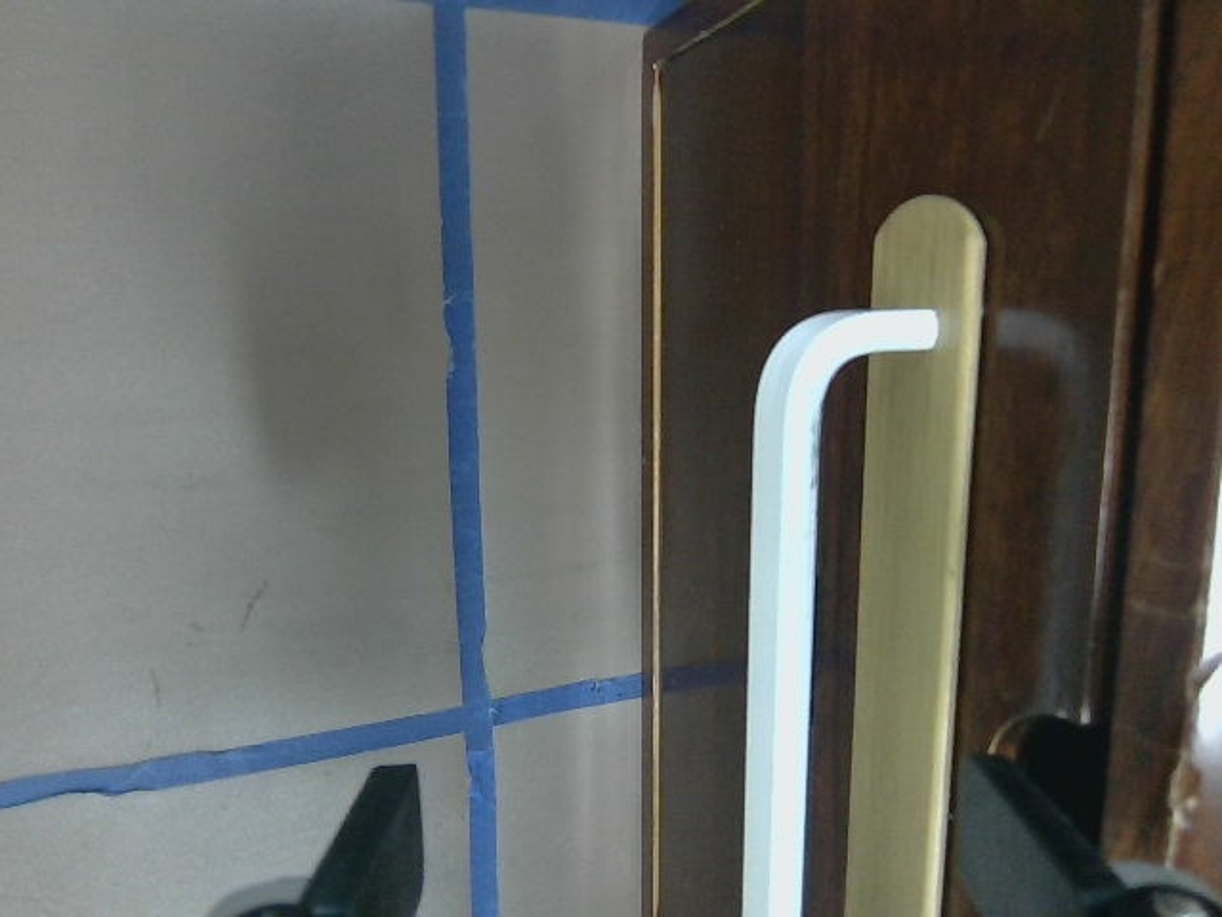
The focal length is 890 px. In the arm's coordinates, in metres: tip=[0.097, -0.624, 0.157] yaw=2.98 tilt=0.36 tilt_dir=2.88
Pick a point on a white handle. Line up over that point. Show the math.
White handle: at (799, 371)
Going straight down, the gripper lands at: (493, 566)
Error right in the image ≈ 0.022 m
Error up in the image ≈ 0.074 m
Image right, in the arm's axes = (cos(yaw), sin(yaw)) = (cos(2.98), sin(2.98)) = (-0.987, 0.161)
Image up, in the arm's axes = (-sin(yaw), cos(yaw)) = (-0.161, -0.987)
Move = error right × image right + error up × image up = 0.022 × (-0.987, 0.161) + 0.074 × (-0.161, -0.987) = (-0.034, -0.069) m
New position = tip + move = (0.097, -0.624) + (-0.034, -0.069) = (0.063, -0.693) m
Length of the move = √((-0.034)² + (-0.069)²) = 0.077 m
Lined up before the move (within 0.02 m)? 0.077 ≥ 0.02, so no
